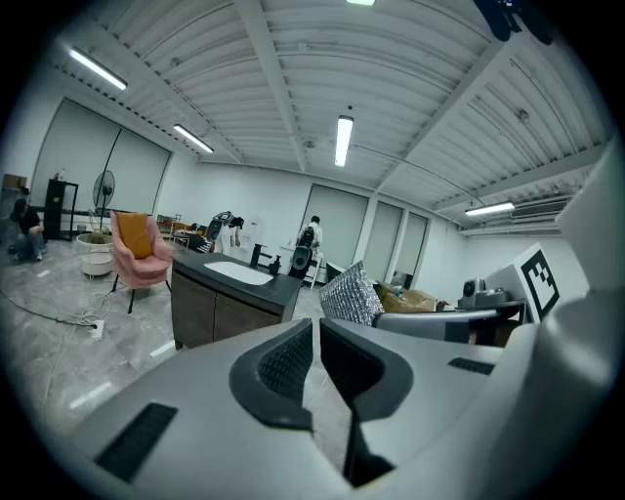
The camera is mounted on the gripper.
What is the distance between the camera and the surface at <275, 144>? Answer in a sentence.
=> From the lens, the surface at <275, 144> is about 267.3 centimeters away.
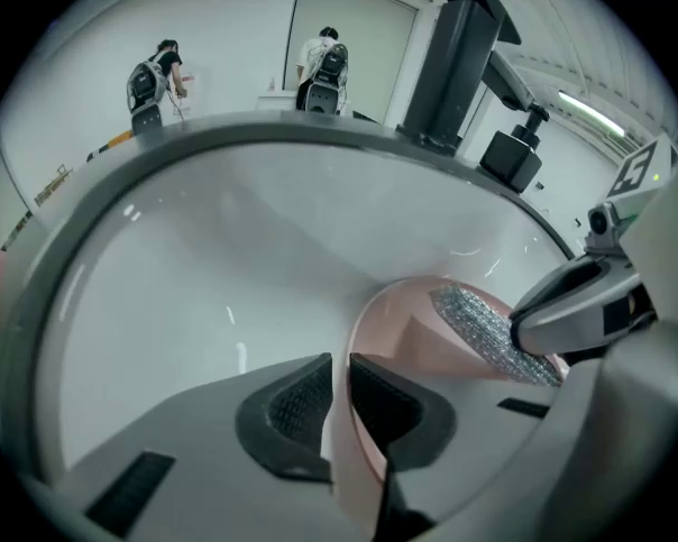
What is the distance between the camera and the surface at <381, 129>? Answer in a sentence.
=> From the lens, the surface at <381, 129> is about 11.6 centimeters away.
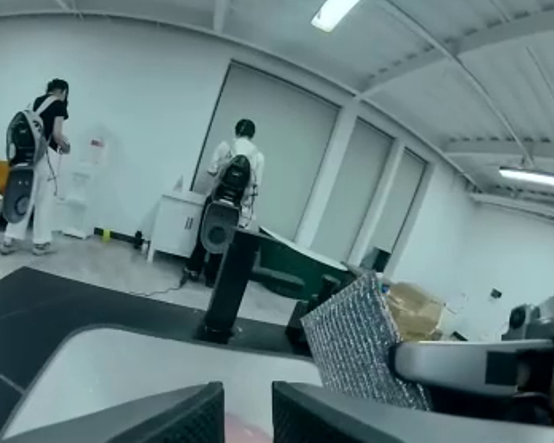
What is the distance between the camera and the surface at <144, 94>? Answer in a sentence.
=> From the lens, the surface at <144, 94> is about 240.1 centimeters away.
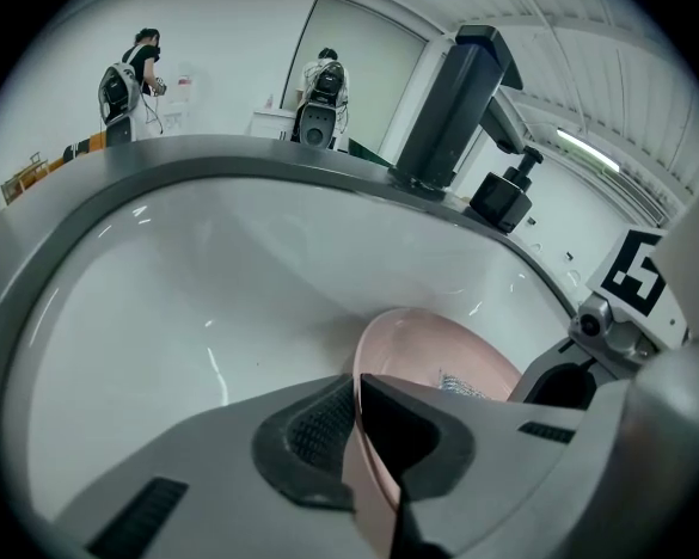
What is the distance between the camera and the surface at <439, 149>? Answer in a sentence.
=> From the lens, the surface at <439, 149> is about 13.1 centimeters away.
